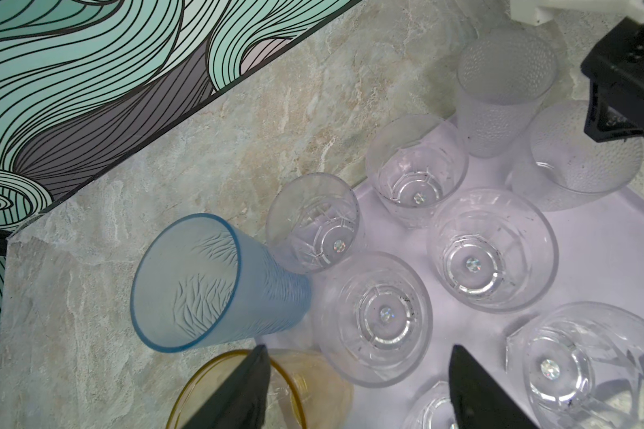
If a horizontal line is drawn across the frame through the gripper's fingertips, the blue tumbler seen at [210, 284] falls above it.
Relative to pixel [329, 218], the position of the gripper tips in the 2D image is lower.
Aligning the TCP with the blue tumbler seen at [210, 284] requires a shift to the left.
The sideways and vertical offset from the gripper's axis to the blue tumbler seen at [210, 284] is 12.9 centimetres left and 8.3 centimetres down.
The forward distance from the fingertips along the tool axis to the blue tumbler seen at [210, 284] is 12.7 centimetres.
